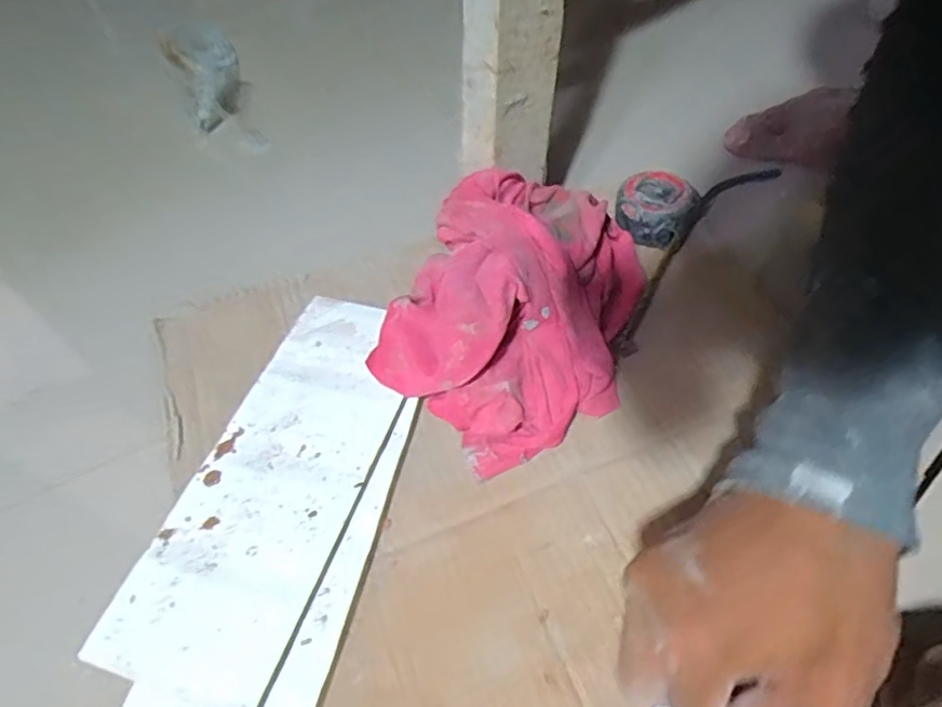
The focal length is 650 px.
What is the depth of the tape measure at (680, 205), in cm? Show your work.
Opposite edges: (623, 181), (776, 177)
Physical size ~ 12.5 cm
Size in the image = sqrt((776 - 623)**2 + (181 - 177)**2) = 153 px
Depth = focal length * physical size / size in the image = 650 * 12.5 / 153 = 53.1 cm
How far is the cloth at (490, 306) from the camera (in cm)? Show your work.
Opposite edges: (606, 205), (471, 462)
Physical size ~ 18.7 cm
Size in the image = sqrt((606 - 471)**2 + (462 - 205)**2) = 290 px
Depth = focal length * physical size / size in the image = 650 * 18.7 / 290 = 41.9 cm
